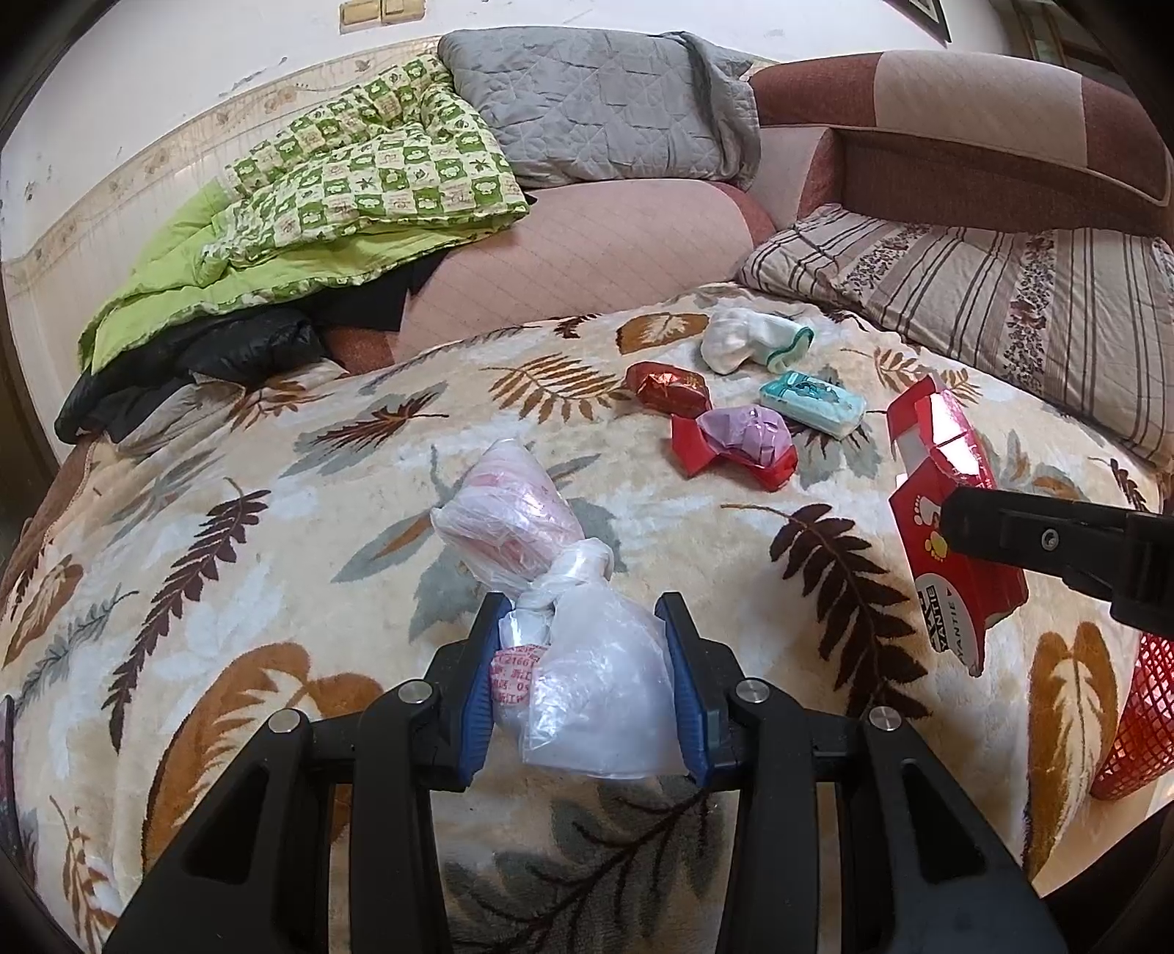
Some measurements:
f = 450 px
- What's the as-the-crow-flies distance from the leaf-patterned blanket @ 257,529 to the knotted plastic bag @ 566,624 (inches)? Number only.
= 11
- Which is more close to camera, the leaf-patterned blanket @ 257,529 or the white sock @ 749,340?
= leaf-patterned blanket
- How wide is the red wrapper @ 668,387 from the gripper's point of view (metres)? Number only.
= 0.04
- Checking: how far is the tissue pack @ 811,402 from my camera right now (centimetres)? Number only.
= 30
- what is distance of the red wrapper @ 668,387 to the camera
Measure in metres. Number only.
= 0.32
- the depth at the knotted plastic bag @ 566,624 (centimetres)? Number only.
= 9
